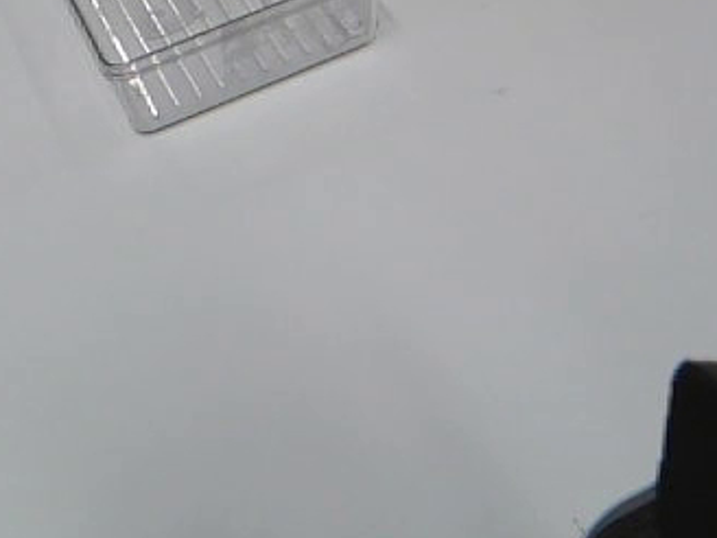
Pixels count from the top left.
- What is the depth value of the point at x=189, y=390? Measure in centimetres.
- Approximately 40.2 cm.
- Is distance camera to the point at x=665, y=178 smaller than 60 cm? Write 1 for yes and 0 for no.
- 1
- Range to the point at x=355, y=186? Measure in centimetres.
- Approximately 45.2 cm.
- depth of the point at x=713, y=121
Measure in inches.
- Approximately 18.3 in.
